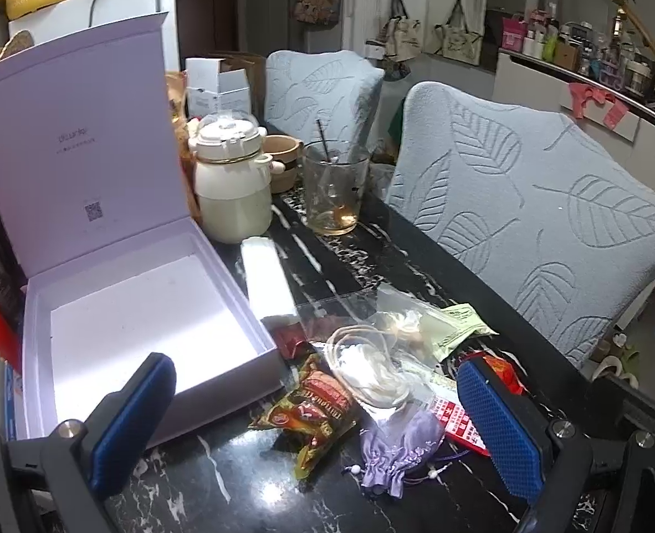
What depth does the camera see the open lilac box at <138, 326> at (m)? Number only.
=> 0.316
Give me the range from the camera to pixel <534, 321>. Report lengths in m. Number only.
=> 0.384
From the camera, how far is the lilac drawstring pouch at <398, 443> (m)? Number only.
=> 0.214
How far is the cream jar at <232, 188> from where the picture was taken (m)? Number only.
=> 0.370
Tell me the distance between the camera and the brown snack packet at <315, 410>. Report lengths in m. Number only.
=> 0.218
